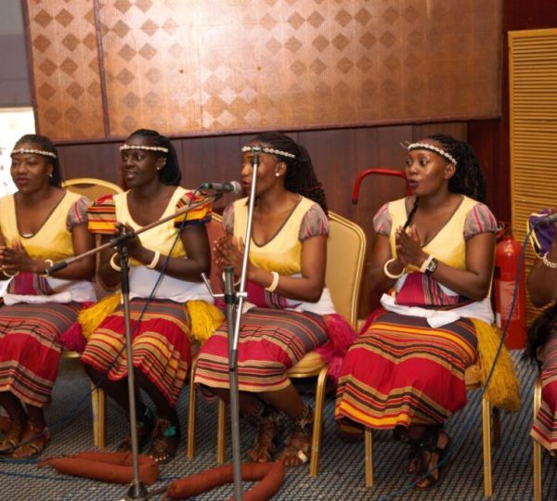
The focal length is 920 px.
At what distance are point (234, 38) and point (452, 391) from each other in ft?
8.69

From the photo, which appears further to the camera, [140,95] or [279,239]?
[140,95]

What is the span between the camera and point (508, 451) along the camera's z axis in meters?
3.85

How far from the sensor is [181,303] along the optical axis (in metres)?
4.12

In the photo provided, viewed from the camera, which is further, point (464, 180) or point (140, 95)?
point (140, 95)

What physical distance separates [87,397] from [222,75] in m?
1.94

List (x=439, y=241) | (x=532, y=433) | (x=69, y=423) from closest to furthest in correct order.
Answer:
(x=532, y=433), (x=439, y=241), (x=69, y=423)

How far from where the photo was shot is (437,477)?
357 centimetres

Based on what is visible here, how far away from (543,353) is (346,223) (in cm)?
108

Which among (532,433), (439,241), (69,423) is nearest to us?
(532,433)

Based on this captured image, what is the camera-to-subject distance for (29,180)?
4.28 meters

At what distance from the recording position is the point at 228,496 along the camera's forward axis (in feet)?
11.6

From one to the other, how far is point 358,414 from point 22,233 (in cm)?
188

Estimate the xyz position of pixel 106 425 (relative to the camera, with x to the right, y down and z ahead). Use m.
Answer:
(-0.80, 0.81, 4.27)

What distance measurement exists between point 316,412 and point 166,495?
672 mm

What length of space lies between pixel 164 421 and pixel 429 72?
257 cm

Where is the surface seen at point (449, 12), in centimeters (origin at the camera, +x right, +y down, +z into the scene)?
(97, -135, 522)

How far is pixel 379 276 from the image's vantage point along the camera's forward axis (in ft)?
12.3

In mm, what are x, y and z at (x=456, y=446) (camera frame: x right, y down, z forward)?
(765, 845, 3955)

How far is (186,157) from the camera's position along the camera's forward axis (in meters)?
5.48

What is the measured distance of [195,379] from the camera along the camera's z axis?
3.71m

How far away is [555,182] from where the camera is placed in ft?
16.7
